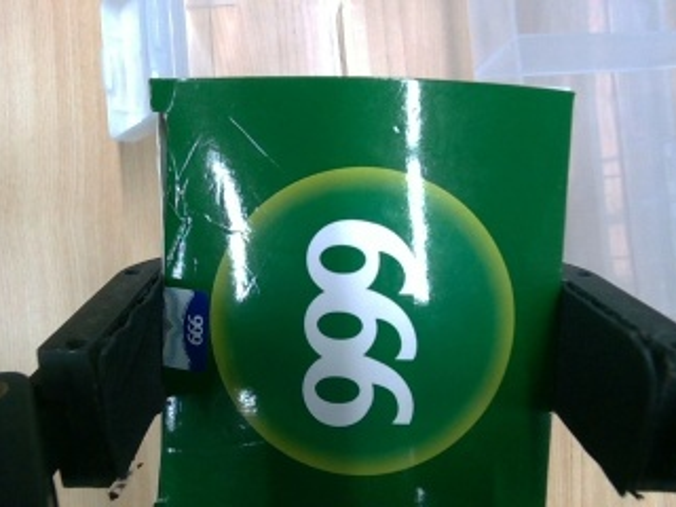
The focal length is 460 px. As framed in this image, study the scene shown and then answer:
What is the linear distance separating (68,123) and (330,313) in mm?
249

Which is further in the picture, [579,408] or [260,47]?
[260,47]

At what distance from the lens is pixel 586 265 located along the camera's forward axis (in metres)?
0.296

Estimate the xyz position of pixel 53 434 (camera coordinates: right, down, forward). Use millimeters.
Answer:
(-41, 26, 63)

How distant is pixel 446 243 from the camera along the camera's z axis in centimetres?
8.0

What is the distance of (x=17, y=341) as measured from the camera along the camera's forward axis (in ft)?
0.812

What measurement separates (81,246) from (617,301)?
26.1cm

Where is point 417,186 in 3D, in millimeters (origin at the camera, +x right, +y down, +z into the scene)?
(13, -11, 79)

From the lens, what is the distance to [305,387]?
0.268ft

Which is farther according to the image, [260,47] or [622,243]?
[622,243]

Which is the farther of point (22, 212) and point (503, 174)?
point (22, 212)

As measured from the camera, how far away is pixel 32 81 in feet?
0.829

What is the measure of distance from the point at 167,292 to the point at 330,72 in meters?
0.228

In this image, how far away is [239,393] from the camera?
0.082 m

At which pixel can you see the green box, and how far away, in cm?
(366, 307), 8.0 cm

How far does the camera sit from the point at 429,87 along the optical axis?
3.03 inches

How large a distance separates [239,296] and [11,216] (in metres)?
0.242

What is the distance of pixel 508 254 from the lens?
8.2cm
